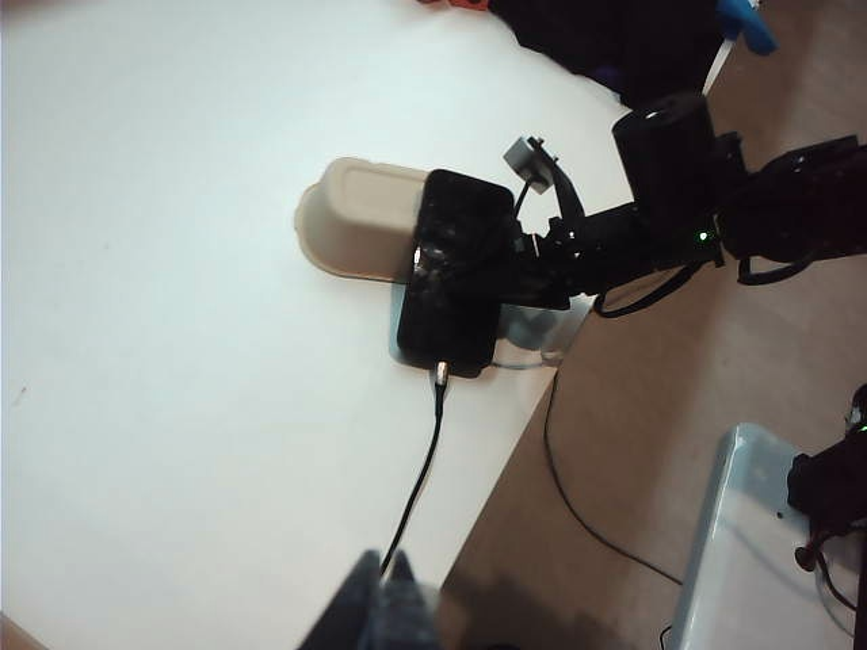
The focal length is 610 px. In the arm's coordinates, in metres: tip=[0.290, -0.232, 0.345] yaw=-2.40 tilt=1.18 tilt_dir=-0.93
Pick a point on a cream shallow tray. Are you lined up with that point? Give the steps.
Cream shallow tray: pixel (359, 218)
Going straight down, the gripper lands: below the picture
Error right in the picture ≈ -0.004 m
Error up in the picture ≈ 0.356 m
Picture right, in the arm's axes = (cos(yaw), sin(yaw)) = (cos(-2.40), sin(-2.40)) = (-0.737, -0.675)
Picture up, in the arm's axes = (-sin(yaw), cos(yaw)) = (0.675, -0.737)
Move = error right × picture right + error up × picture up = -0.004 × (-0.737, -0.675) + 0.356 × (0.675, -0.737) = (0.243, -0.260) m
New position = tip + move = (0.290, -0.232) + (0.243, -0.260) = (0.533, -0.492) m
Length of the move = √(0.243² + (-0.260)²) = 0.356 m
Lined up (within 0.02 m)? 0.356 ≥ 0.02, so no
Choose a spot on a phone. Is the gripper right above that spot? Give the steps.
Phone: pixel (450, 290)
Going straight down, the gripper lands: below the picture
Error right in the picture ≈ 0.078 m
Error up in the picture ≈ 0.303 m
Picture right, in the arm's axes = (cos(yaw), sin(yaw)) = (cos(-2.40), sin(-2.40)) = (-0.737, -0.675)
Picture up, in the arm's axes = (-sin(yaw), cos(yaw)) = (0.675, -0.737)
Move = error right × picture right + error up × picture up = 0.078 × (-0.737, -0.675) + 0.303 × (0.675, -0.737) = (0.147, -0.276) m
New position = tip + move = (0.290, -0.232) + (0.147, -0.276) = (0.437, -0.508) m
Length of the move = √(0.147² + (-0.276)²) = 0.313 m
Lined up (within 0.02 m)? 0.313 ≥ 0.02, so no
